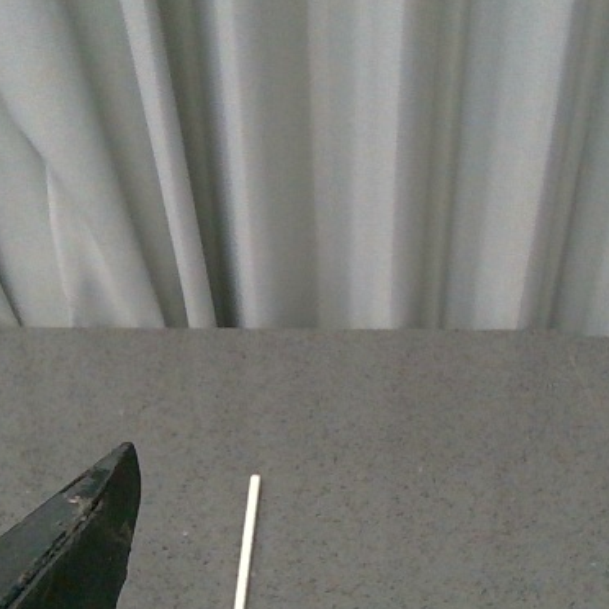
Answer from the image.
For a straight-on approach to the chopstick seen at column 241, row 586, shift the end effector 7 cm left and 28 cm down.
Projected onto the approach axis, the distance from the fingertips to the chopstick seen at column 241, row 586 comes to 19 cm.
